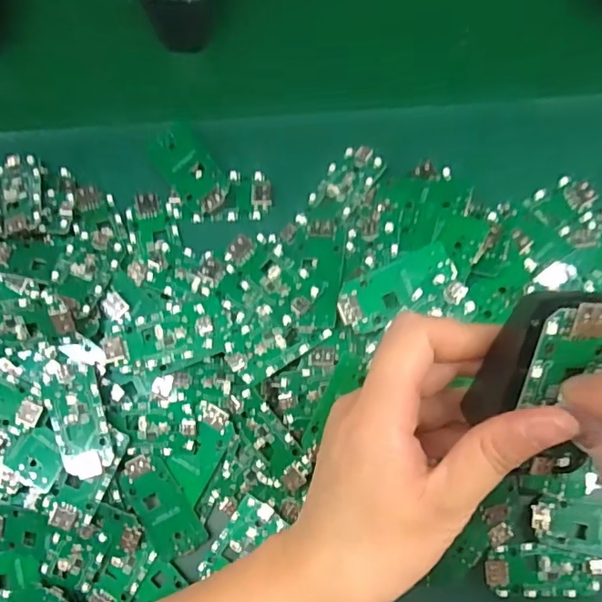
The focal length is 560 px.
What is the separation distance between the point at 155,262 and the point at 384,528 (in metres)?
0.219

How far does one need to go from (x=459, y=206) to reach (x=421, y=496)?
0.652 feet

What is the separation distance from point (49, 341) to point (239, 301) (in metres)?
0.112

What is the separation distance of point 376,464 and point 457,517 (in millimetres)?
35

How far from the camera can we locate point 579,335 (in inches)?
7.91

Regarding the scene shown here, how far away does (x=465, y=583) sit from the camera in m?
0.298

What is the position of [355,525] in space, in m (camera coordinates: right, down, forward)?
(0.019, 0.079, 0.184)

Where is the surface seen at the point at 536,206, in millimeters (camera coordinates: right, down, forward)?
(139, -51, 364)

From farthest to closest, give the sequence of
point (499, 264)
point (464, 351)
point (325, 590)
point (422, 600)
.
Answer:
point (499, 264)
point (422, 600)
point (464, 351)
point (325, 590)

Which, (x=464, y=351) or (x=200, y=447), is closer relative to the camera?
(x=464, y=351)

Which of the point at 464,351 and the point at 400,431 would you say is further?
the point at 464,351

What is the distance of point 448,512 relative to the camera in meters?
0.188

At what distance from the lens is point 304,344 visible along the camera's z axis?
1.028 ft

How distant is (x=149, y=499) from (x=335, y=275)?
0.549ft

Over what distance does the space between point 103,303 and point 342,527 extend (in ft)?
0.689

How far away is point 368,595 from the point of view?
18.5 cm

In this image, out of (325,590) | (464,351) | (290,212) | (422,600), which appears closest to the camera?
(325,590)

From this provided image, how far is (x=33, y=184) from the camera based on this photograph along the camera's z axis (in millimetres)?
362

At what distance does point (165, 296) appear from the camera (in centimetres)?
33.8

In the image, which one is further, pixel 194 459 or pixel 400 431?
pixel 194 459

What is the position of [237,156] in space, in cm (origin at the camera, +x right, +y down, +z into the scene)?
(-4.2, -8.6, 37.9)

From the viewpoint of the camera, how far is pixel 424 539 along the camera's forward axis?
18.7 cm

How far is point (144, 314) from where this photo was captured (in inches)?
13.12
